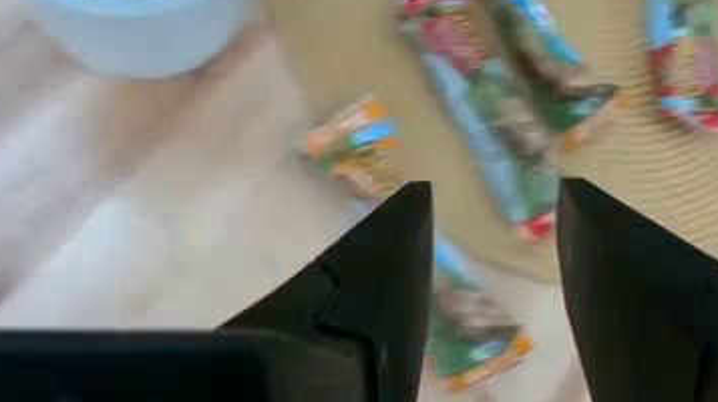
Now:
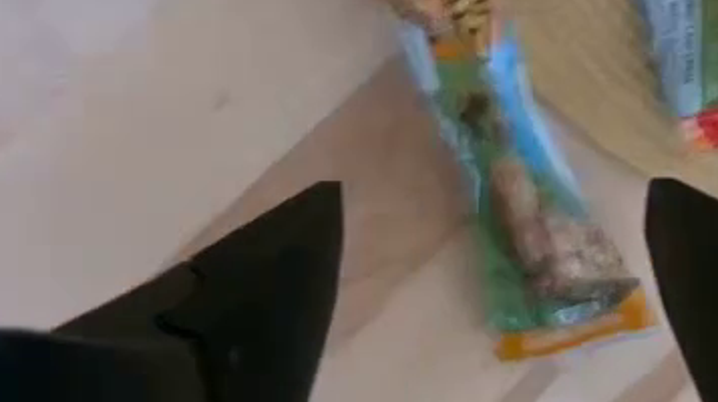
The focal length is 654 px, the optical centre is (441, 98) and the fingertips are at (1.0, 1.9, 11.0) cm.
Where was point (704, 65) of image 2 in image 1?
[519, 195]
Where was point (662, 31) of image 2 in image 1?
[496, 183]
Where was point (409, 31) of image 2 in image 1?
[365, 205]
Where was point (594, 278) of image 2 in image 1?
[492, 325]
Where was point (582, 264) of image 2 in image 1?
[482, 318]
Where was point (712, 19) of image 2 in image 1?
[517, 171]
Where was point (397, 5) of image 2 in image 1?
[356, 193]
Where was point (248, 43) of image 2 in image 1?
[280, 227]
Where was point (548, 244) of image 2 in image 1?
[458, 306]
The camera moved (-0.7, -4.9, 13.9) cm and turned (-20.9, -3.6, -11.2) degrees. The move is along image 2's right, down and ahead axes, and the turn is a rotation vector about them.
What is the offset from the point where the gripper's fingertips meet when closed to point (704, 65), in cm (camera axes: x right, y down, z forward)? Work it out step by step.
Same point in image 1: (519, 195)
Lens distortion: small
Corrected for the turn = (519, 195) rotated by (20.9, 3.6, 11.2) degrees = (565, -27)
Parallax in x = 565 - 704 = -139 px
Pixels from centre = 565 - 441 = 124 px
Depth = (focal length × move right - pixels from centre × move ahead) / parallax = (654 × (-0.7) - 124 × 13.9) / (-139) = (-457.8 - 1723.6) / (-139) = -2181.4 / (-139) = 15.7 cm
Right of the camera = (x - centre x) × depth / focal length = (704 - 441) × 15.7 / 654 = 6.3 cm
Down from the camera = (y - centre y) × depth / focal length = (65 - 98) × 15.7 / 654 = -0.8 cm
Offset = (right, down, depth) - fingertips = (6.3, -0.8, 15.7) - (1.0, 1.9, 11.0) = (5.3, -2.7, 4.7) cm
Is that point where the fingertips would close? no
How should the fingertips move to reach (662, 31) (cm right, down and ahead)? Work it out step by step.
Same point in image 1: (496, 183)
Lens distortion: small
Corrected for the turn = (496, 183) rotated by (20.9, 3.6, 11.2) degrees = (545, -44)
Parallax in x = 545 - 662 = -117 px
Pixels from centre = 545 - 441 = 104 px
Depth = (focal length × move right - pixels from centre × move ahead) / parallax = (654 × (-0.7) - 104 × 13.9) / (-117) = (-457.8 - 1445.6) / (-117) = -1903.4 / (-117) = 16.3 cm
Right of the camera = (x - centre x) × depth / focal length = (662 - 441) × 16.3 / 654 = 5.5 cm
Down from the camera = (y - centre y) × depth / focal length = (31 - 98) × 16.3 / 654 = -1.7 cm
Offset = (right, down, depth) - fingertips = (5.5, -1.7, 16.3) - (1.0, 1.9, 11.0) = (4.5, -3.6, 5.3) cm
Is that point where the fingertips would close? no
